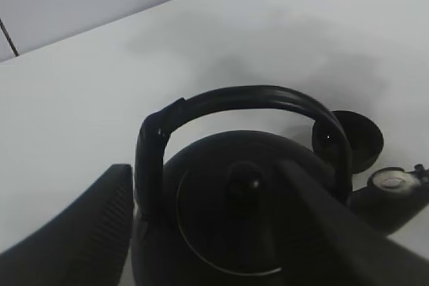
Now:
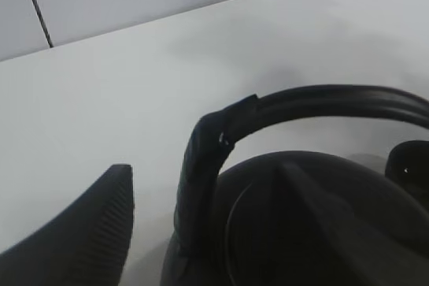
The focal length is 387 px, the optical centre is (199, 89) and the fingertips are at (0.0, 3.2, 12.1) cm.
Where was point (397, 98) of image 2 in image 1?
[286, 94]
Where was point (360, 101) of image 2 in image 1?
[258, 97]
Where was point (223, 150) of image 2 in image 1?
[162, 139]
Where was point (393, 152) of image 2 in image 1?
[318, 122]
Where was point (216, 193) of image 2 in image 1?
[164, 171]
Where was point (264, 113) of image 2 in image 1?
[188, 111]
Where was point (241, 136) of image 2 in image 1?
[173, 129]
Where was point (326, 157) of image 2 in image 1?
[255, 136]
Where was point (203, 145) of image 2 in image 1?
[147, 138]
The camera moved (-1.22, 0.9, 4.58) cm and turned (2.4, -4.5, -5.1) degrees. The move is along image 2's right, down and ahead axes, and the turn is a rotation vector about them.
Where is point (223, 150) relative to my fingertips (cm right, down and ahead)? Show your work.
Match in image 1: (162, 139)
Lens distortion: small
Corrected for the turn = (162, 139) rotated by (-2.4, 4.5, 5.1) degrees = (187, 153)
Disparity in x = 187 - 223 = -36 px
Pixels from centre = 187 - 199 = -12 px
Depth = (focal length * move right - pixels from centre * move ahead) / disparity = (387 * (-1.22) - (-12) * 4.58) / (-36) = (-472.14 - (-54.96)) / (-36) = -417.18 / (-36) = 11.6 cm
Right of the camera = (x - centre x) * depth / focal length = (223 - 199) * 11.6 / 387 = 0.7 cm
Down from the camera = (y - centre y) * depth / focal length = (150 - 89) * 11.6 / 387 = 1.8 cm
From the fingertips = (right, down, depth) - fingertips = (0.7, 1.8, 11.6) - (0.0, 3.2, 12.1) = (0.7, -1.4, -0.5) cm
Between the fingers? maybe
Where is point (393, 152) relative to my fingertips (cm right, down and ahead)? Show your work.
Match in image 1: (318, 122)
Lens distortion: small
Corrected for the turn = (318, 122) rotated by (-2.4, 4.5, 5.1) degrees = (349, 152)
Disparity in x = 349 - 393 = -44 px
Pixels from centre = 349 - 199 = 150 px
Depth = (focal length * move right - pixels from centre * move ahead) / disparity = (387 * (-1.22) - 150 * 4.58) / (-44) = (-472.14 - 687) / (-44) = -1159.14 / (-44) = 26.3 cm
Right of the camera = (x - centre x) * depth / focal length = (393 - 199) * 26.3 / 387 = 13.2 cm
Down from the camera = (y - centre y) * depth / focal length = (152 - 89) * 26.3 / 387 = 4.3 cm
From the fingertips = (right, down, depth) - fingertips = (13.2, 4.3, 26.3) - (0.0, 3.2, 12.1) = (13.2, 1.1, 14.2) cm
Between the fingers? no
